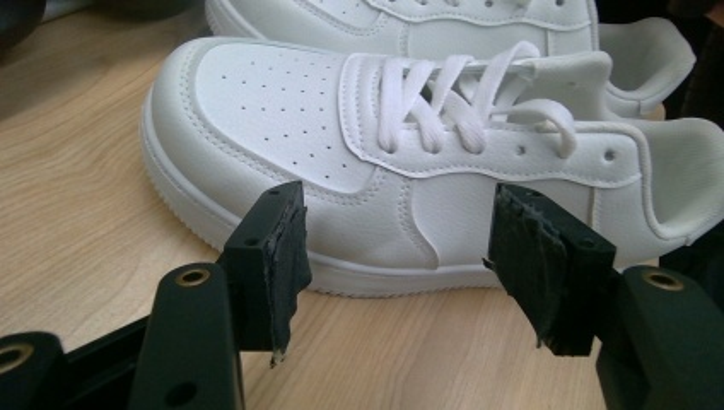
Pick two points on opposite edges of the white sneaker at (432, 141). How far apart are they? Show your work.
True size ≈ 9.9 cm
Edges: (430, 289), (434, 62)
Size in pixels = sqrt((434 - 430)^2 + (289 - 62)^2) = 227 px
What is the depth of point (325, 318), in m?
0.166
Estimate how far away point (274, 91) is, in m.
0.141
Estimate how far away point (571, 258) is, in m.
0.073
